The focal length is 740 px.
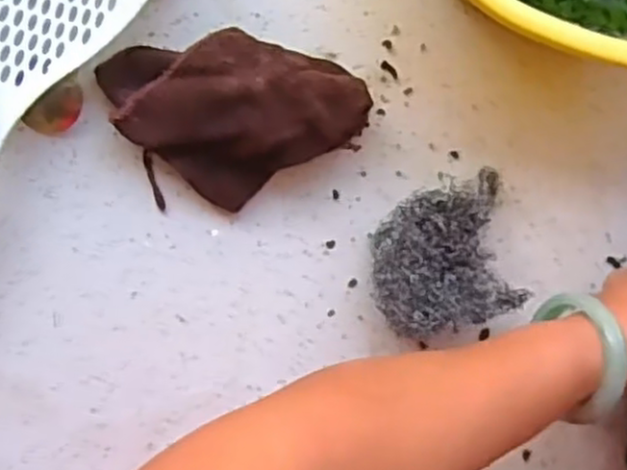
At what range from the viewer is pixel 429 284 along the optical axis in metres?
0.446

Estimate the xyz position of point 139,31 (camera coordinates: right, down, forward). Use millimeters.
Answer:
(-104, -121, 434)

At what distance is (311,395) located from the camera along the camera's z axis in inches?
10.62

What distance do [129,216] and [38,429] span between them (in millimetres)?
134

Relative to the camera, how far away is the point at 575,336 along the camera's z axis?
0.364 metres

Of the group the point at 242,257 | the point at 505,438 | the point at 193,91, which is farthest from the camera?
the point at 242,257

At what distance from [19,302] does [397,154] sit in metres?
0.247

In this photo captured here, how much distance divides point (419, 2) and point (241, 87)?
5.74 inches

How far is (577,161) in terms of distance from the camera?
0.510 metres

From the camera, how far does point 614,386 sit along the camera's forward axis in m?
0.370

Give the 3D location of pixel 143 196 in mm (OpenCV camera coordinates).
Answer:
(-101, -23, 438)

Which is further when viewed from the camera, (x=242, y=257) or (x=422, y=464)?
(x=242, y=257)

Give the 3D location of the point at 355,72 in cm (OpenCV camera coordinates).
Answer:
(2.6, -10.3, 46.7)

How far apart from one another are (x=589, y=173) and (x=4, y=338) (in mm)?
390

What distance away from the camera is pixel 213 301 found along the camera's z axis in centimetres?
44.9

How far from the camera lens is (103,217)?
436mm

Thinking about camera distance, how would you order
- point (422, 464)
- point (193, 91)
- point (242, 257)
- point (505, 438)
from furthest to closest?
1. point (242, 257)
2. point (193, 91)
3. point (505, 438)
4. point (422, 464)

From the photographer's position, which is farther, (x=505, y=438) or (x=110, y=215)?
(x=110, y=215)

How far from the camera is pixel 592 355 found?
366 mm

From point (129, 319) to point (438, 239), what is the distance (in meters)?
0.188

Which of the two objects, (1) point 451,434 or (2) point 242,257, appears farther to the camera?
(2) point 242,257

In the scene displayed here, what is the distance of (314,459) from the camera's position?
246 mm

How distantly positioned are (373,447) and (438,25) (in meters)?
0.306
